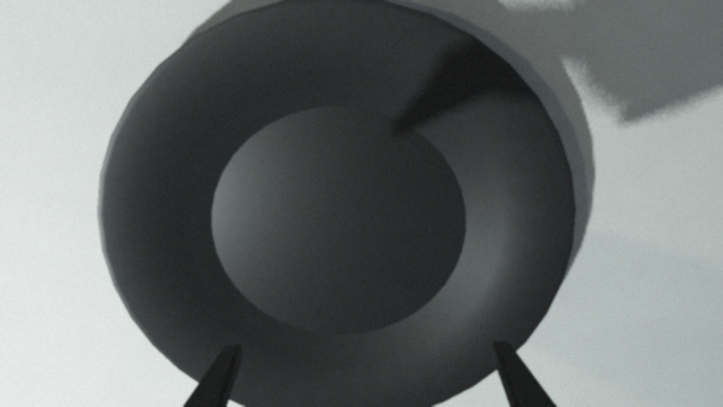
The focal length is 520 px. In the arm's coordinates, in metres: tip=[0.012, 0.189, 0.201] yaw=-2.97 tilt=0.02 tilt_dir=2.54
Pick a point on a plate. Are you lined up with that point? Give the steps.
Plate: at (337, 205)
Where the gripper would land: (361, 218)
Error right in the image ≈ -0.013 m
Error up in the image ≈ 0.007 m
Image right, in the arm's axes = (cos(yaw), sin(yaw)) = (cos(-2.97), sin(-2.97)) = (-0.985, -0.171)
Image up, in the arm's axes = (-sin(yaw), cos(yaw)) = (0.171, -0.985)
Move = error right × image right + error up × image up = -0.013 × (-0.985, -0.171) + 0.007 × (0.171, -0.985) = (0.014, -0.005) m
New position = tip + move = (0.012, 0.189) + (0.014, -0.005) = (0.026, 0.184) m
Length of the move = √(0.014² + (-0.005)²) = 0.015 m
Lined up (within 0.02 m)? 0.015 < 0.02, so yes
